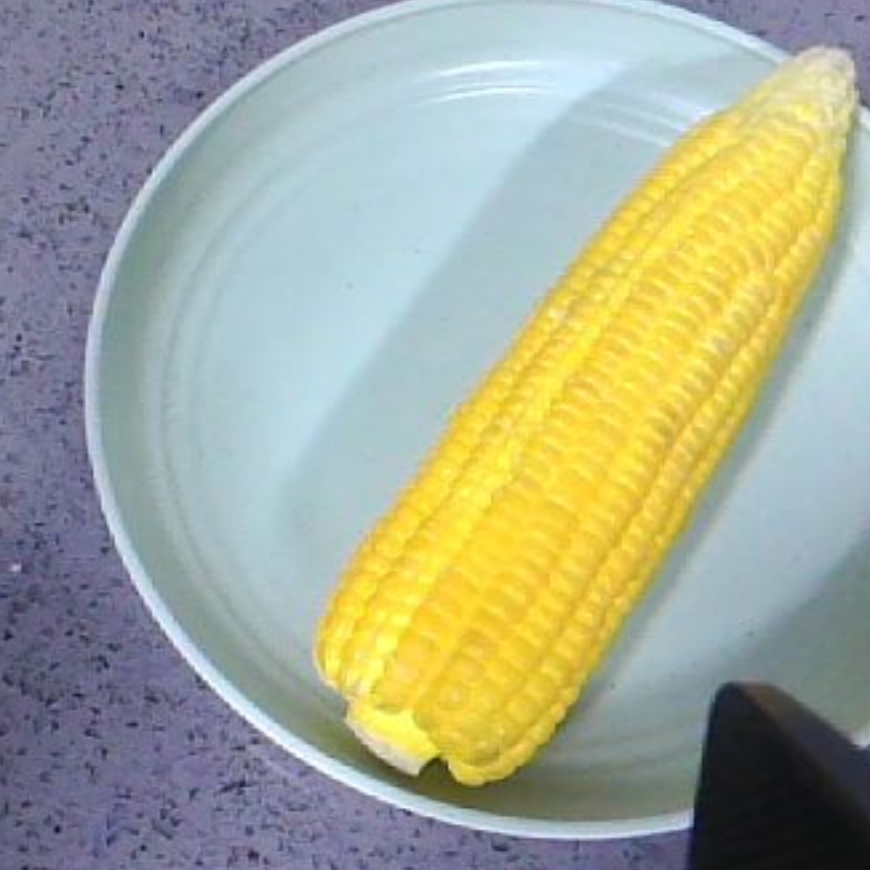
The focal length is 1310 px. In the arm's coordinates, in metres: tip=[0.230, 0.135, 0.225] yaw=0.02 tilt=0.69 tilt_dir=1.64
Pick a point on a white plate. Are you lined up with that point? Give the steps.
White plate: pixel (348, 236)
Where the gripper would land if lowered straight down: (349, 826)
Gap right in the image ~ -0.001 m
Gap up in the image ~ 0.137 m
Image right, in the arm's axes = (cos(yaw), sin(yaw)) = (cos(0.02), sin(0.02)) = (1.000, 0.020)
Image up, in the arm's axes = (-sin(yaw), cos(yaw)) = (-0.020, 1.000)
Move = gap right * image right + gap up * image up = -0.001 * (1.000, 0.020) + 0.137 * (-0.020, 1.000) = (-0.004, 0.137) m
Goal = tip + move = (0.230, 0.135) + (-0.004, 0.137) = (0.226, 0.272) m
Distance to move = sqrt((-0.004)**2 + 0.137**2) = 0.137 m
Lined up (within 0.02 m)? 0.137 >= 0.02, so no
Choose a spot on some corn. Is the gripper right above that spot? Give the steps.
Corn: pixel (473, 615)
Where the gripper would land if lowered straight down: (349, 826)
Gap right in the image ~ 0.023 m
Gap up in the image ~ 0.037 m
Image right, in the arm's axes = (cos(yaw), sin(yaw)) = (cos(0.02), sin(0.02)) = (1.000, 0.020)
Image up, in the arm's axes = (-sin(yaw), cos(yaw)) = (-0.020, 1.000)
Move = gap right * image right + gap up * image up = 0.023 * (1.000, 0.020) + 0.037 * (-0.020, 1.000) = (0.022, 0.037) m
Goal = tip + move = (0.230, 0.135) + (0.022, 0.037) = (0.252, 0.172) m
Distance to move = sqrt(0.022**2 + 0.037**2) = 0.043 m
Lined up (within 0.02 m)? 0.043 >= 0.02, so no
